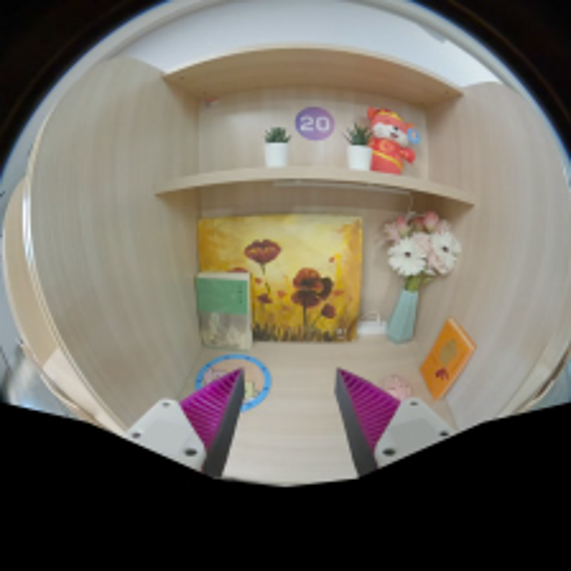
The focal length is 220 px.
The spot at (416, 169) sits 54.3cm from the camera.
From the lens, the spot at (472, 243) is about 38.6cm away.
The spot at (210, 133) has a depth from the camera of 54.5cm.
Of the spot at (398, 161) and the spot at (113, 342), the more distant from the viewpoint is the spot at (398, 161).
Straight-line distance, the spot at (416, 169) to the spot at (472, 243): 30.9cm.
In camera coordinates, the spot at (319, 197) has a depth of 61.9cm.
The camera is separated from the spot at (327, 212) by 63.6cm.
